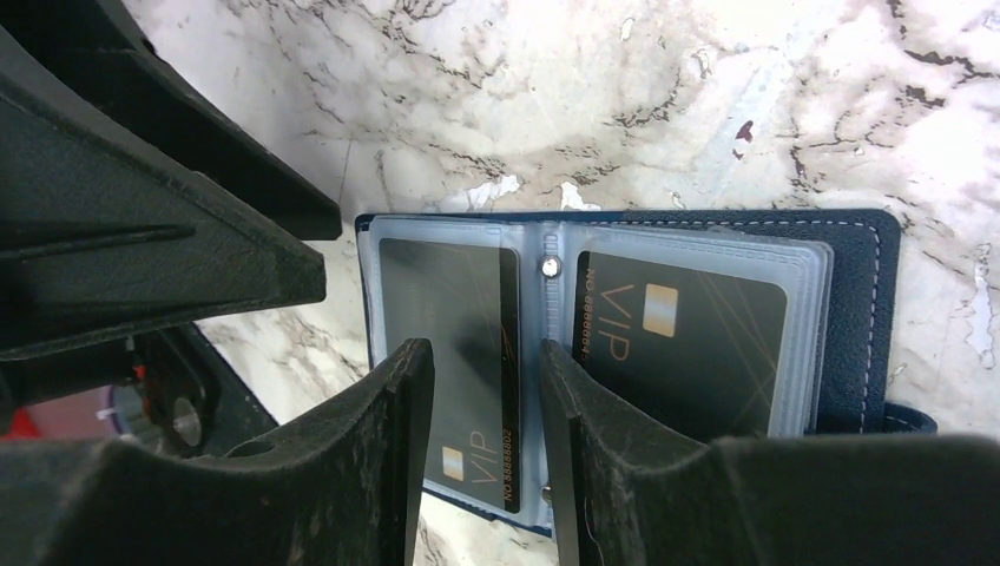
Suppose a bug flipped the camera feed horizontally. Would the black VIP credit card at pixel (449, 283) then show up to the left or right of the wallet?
right
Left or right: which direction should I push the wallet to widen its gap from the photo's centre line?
right
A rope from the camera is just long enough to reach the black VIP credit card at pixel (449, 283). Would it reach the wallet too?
yes
